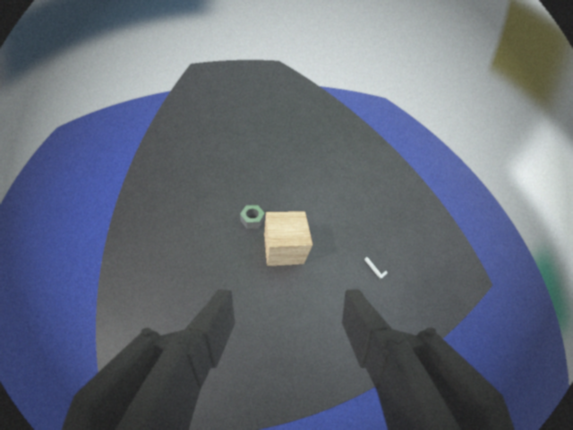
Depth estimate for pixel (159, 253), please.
259 mm
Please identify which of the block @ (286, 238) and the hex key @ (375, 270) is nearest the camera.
The block
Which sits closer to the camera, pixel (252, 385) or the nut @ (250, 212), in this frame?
Pixel (252, 385)
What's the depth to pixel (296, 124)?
556 mm
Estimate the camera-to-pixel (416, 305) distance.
254 mm
